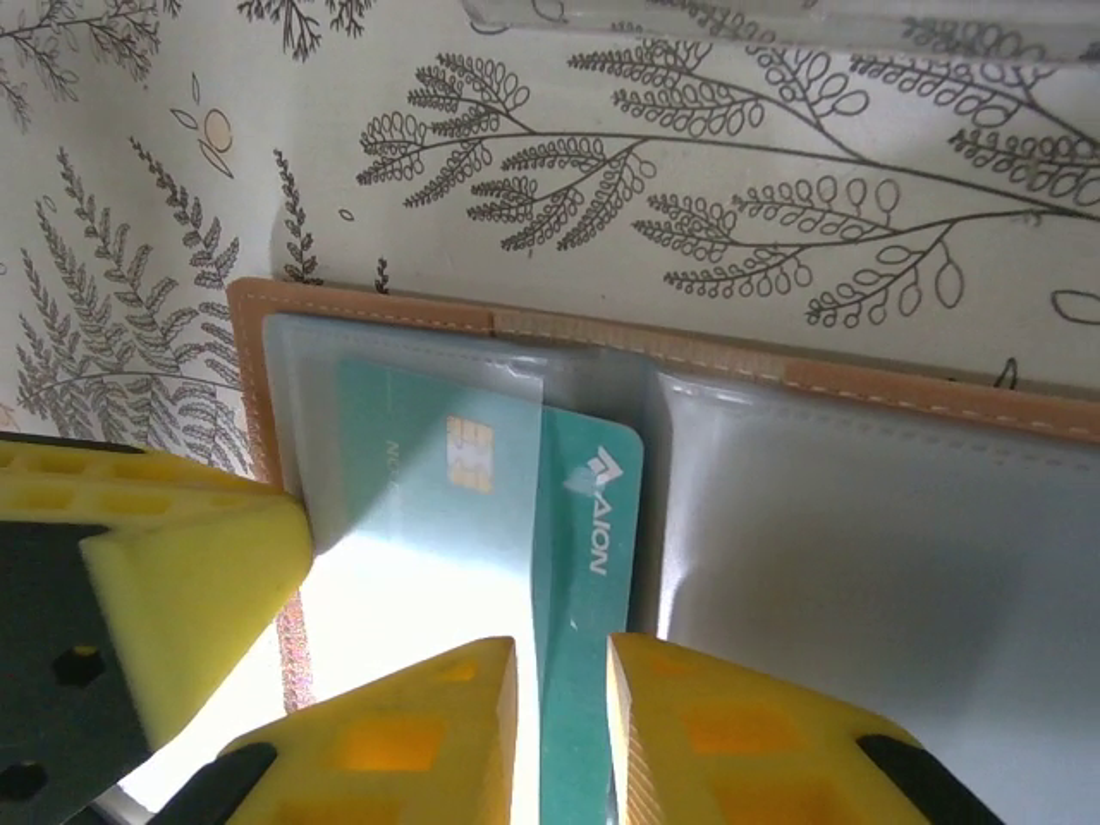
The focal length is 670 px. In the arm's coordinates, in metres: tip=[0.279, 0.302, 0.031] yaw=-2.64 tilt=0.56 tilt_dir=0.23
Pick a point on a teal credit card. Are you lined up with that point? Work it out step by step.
Teal credit card: pixel (590, 516)
Where the gripper would land: (592, 635)
Error right in the picture ≈ 0.001 m
Error up in the picture ≈ 0.020 m
Picture right, in the arm's axes = (cos(yaw), sin(yaw)) = (cos(-2.64), sin(-2.64)) = (-0.877, -0.481)
Picture up, in the arm's axes = (-sin(yaw), cos(yaw)) = (0.481, -0.877)
Move = error right × picture right + error up × picture up = 0.001 × (-0.877, -0.481) + 0.020 × (0.481, -0.877) = (0.009, -0.018) m
New position = tip + move = (0.279, 0.302) + (0.009, -0.018) = (0.288, 0.284) m
Distance to move = √(0.009² + (-0.018)²) = 0.02012 m
Lined up (within 0.02 m)? 0.02012 ≥ 0.02, so no
